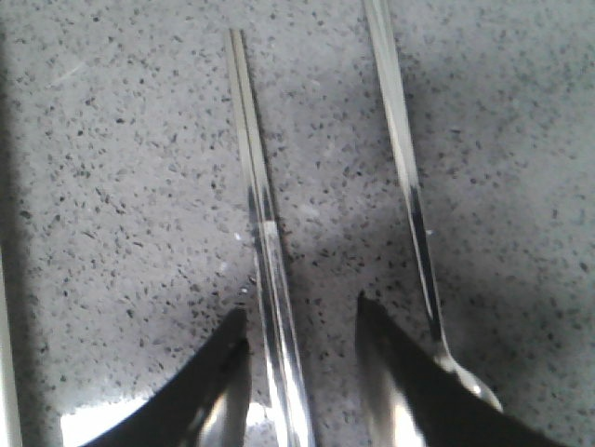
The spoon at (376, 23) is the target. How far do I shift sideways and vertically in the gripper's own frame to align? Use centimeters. Right 2.8 cm; up 7.7 cm.
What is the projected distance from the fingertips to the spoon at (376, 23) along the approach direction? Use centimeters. 9.4 cm.
